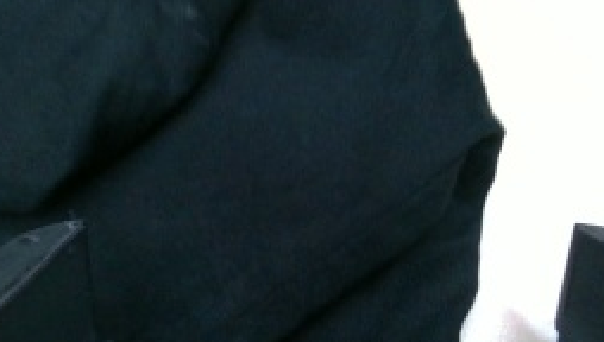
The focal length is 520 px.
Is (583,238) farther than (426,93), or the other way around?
(426,93)

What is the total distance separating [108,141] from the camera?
102 millimetres

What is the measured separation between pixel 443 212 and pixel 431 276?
0.012 metres

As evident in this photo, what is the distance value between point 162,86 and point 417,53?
56 mm

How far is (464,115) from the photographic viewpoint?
0.104m

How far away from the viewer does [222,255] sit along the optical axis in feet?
0.299

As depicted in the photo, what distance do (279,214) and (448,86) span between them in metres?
0.046

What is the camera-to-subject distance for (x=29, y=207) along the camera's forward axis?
0.094 meters

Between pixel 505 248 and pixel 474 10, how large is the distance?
0.077 metres

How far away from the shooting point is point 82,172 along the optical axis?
0.099 m

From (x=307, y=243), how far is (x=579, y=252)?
0.147 ft

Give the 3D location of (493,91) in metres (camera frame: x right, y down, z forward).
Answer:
(0.048, -0.020, 0.134)

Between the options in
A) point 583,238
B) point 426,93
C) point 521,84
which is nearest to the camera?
point 583,238

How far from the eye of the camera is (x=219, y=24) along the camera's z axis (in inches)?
5.02

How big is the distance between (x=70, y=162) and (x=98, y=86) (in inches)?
0.66

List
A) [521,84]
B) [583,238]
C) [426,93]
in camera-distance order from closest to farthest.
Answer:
[583,238] < [426,93] < [521,84]

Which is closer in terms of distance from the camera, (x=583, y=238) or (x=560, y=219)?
(x=583, y=238)

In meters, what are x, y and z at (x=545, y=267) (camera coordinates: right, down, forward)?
(0.054, 0.022, 0.116)

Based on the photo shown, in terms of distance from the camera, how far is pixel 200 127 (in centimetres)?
10.4

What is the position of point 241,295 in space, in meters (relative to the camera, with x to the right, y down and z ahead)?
(-0.011, 0.022, 0.088)

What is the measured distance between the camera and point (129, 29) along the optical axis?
11.6 centimetres

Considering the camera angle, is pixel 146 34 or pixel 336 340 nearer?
pixel 336 340

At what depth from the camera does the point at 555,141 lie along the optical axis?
13.2 cm
